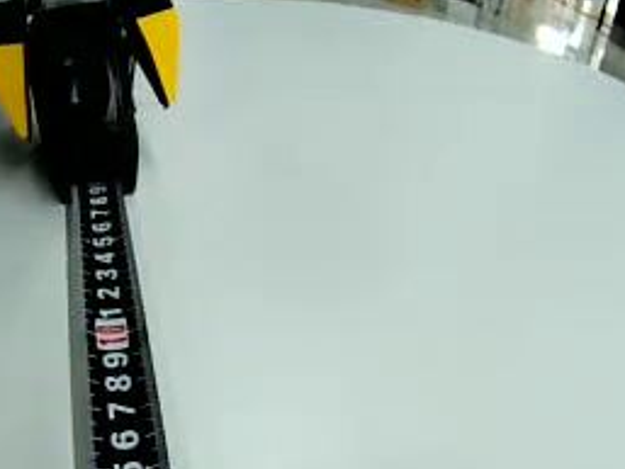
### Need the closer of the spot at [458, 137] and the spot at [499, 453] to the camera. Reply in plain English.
Comparing the spot at [458, 137] and the spot at [499, 453], the smaller distance from the camera belongs to the spot at [499, 453].

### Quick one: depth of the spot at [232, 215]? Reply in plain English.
Relative to the camera, the spot at [232, 215] sits at a depth of 236 mm.

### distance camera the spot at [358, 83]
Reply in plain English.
The camera depth at the spot at [358, 83] is 398 mm.

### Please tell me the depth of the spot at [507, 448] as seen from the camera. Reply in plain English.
The spot at [507, 448] lies at roughly 172 mm from the camera.

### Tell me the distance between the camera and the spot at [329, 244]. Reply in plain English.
The spot at [329, 244] is at a depth of 234 mm.

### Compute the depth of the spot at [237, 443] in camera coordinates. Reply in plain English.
The spot at [237, 443] is at a depth of 149 mm.

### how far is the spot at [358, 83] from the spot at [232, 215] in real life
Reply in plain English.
Straight-line distance, the spot at [232, 215] to the spot at [358, 83]: 211 mm.

